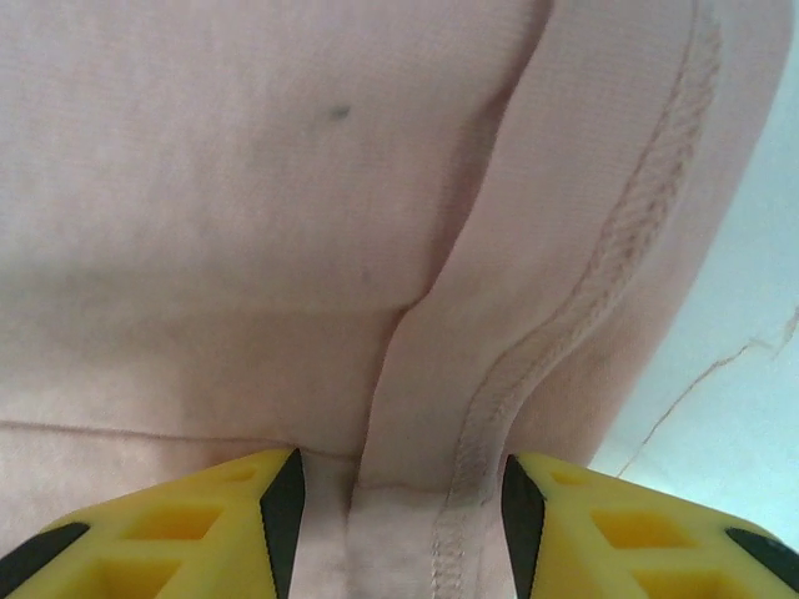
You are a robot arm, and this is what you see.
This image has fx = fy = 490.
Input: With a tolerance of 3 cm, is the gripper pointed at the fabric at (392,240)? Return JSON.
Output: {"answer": false}
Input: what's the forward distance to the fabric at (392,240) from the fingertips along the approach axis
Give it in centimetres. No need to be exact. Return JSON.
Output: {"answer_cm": 2}
